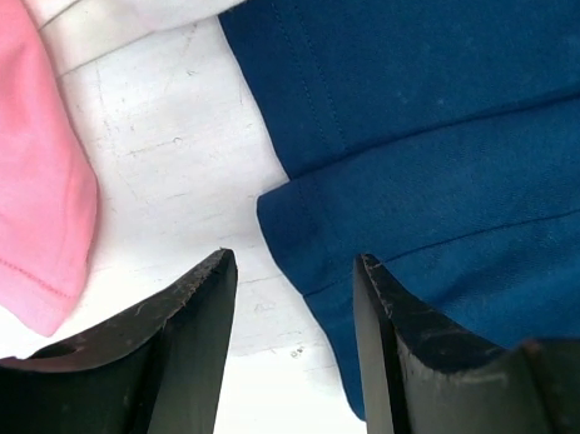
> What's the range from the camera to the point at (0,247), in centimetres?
approx. 21.2 cm
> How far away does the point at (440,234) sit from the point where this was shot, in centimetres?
approx. 18.4 cm
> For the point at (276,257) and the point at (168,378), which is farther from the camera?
the point at (276,257)
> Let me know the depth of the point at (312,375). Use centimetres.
approx. 23.3 cm
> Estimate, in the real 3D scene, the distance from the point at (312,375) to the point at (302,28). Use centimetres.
approx. 15.6 cm
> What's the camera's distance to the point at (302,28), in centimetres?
approx. 15.9 cm
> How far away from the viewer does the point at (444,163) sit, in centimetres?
approx. 17.1 cm
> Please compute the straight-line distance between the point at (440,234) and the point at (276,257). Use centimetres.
approx. 6.4 cm
